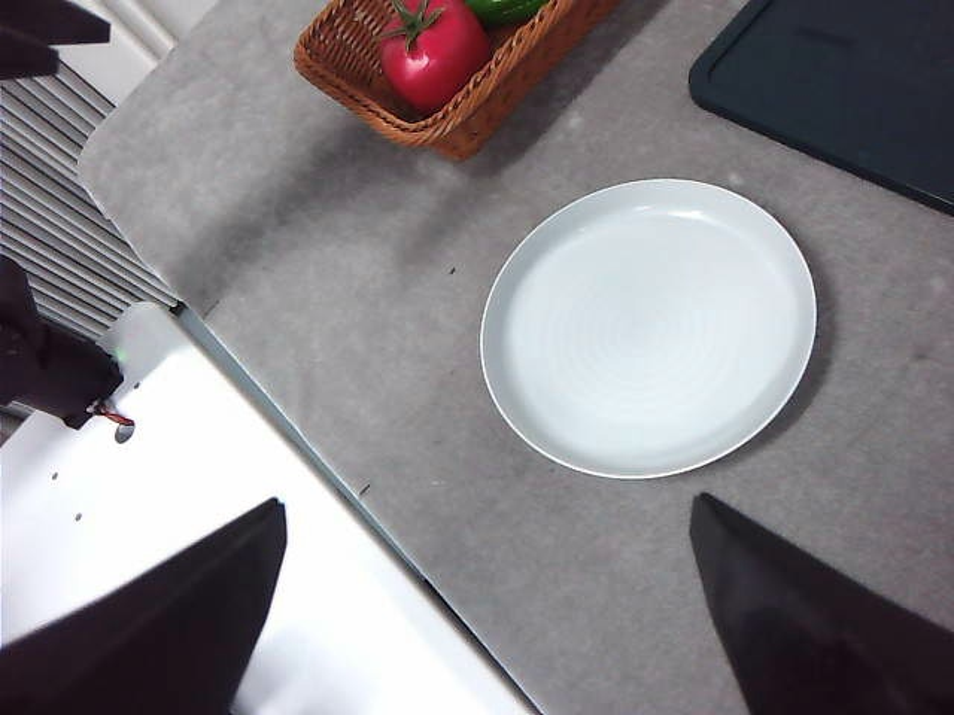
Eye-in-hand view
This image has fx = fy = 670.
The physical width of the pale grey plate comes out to 18 centimeters.
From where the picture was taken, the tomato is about 45 centimeters away.
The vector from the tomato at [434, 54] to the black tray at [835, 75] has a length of 25 centimeters.
